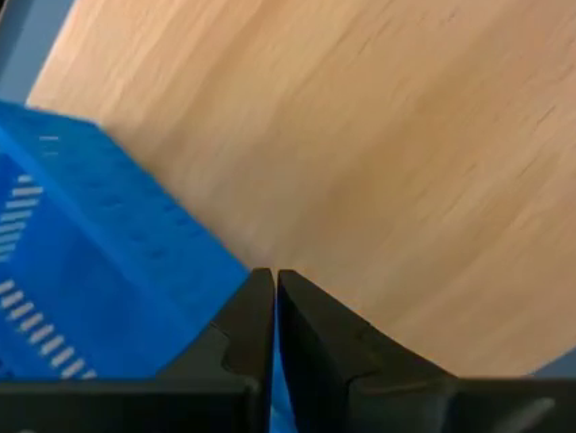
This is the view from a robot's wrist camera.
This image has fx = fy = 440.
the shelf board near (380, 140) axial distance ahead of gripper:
4 cm
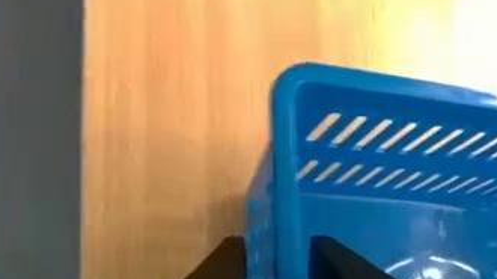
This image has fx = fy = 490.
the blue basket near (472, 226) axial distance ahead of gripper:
7 cm
